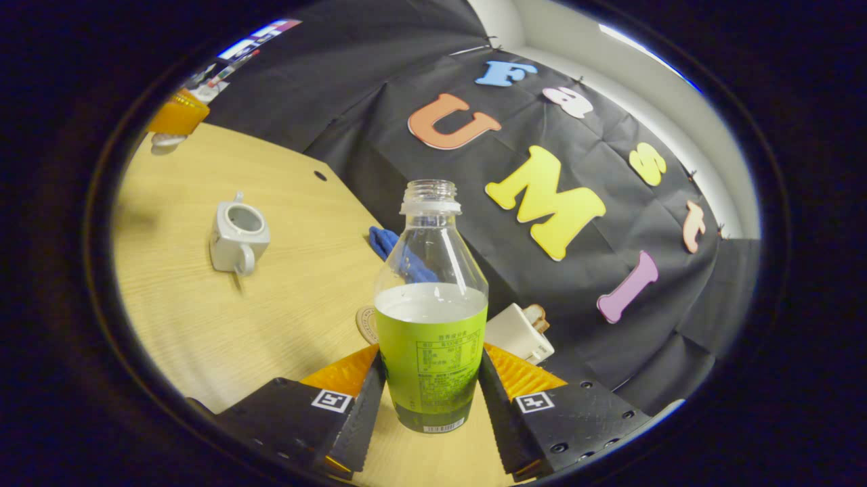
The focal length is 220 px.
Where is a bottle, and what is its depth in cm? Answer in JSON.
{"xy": [431, 285], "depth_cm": 9.3}
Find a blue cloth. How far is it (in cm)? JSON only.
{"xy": [383, 237], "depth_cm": 55.4}
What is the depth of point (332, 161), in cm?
81.2
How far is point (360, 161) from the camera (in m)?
0.785
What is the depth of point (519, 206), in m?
0.658
